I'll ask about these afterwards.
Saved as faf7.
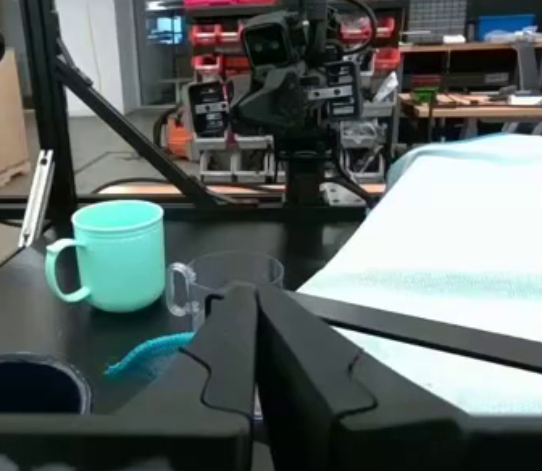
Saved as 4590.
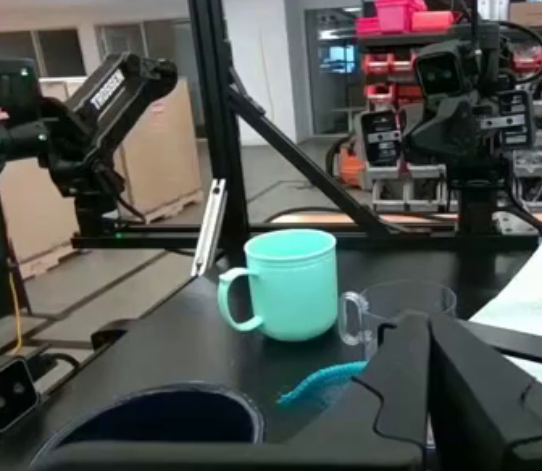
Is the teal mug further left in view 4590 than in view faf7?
no

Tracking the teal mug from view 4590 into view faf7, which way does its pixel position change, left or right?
left

